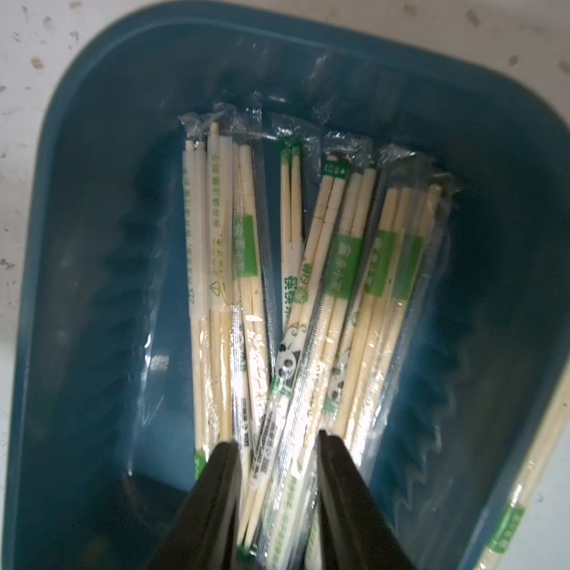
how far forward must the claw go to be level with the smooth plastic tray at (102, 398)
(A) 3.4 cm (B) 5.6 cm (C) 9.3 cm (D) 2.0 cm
(B) 5.6 cm
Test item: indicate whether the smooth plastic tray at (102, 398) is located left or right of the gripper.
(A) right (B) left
(B) left
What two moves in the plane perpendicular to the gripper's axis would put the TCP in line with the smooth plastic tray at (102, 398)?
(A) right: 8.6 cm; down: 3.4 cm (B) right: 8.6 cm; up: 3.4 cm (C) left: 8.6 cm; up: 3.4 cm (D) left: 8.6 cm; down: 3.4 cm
(D) left: 8.6 cm; down: 3.4 cm
